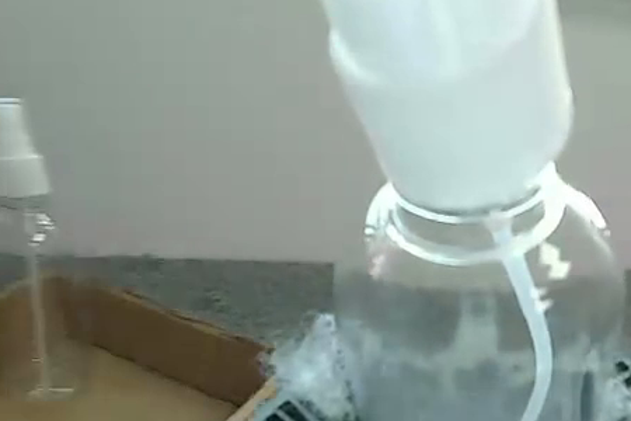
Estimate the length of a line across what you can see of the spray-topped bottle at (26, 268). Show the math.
Real size ≈ 14.5 cm
Endpoints: (9, 98), (40, 398)
Apparent size = √((40 − 9)² + (398 − 98)²) = 302 px
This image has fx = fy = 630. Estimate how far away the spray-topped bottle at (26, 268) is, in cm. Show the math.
Depth = focal length × real size / apparent size = 630 × 14.5 / 302 = 30.2 cm
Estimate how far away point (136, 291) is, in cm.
41.2
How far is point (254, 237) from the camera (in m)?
0.467
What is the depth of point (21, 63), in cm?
38.0
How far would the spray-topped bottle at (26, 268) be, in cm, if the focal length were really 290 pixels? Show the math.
Depth = focal length × real size / apparent size = 290 × 14.5 / 302 = 13.9 cm
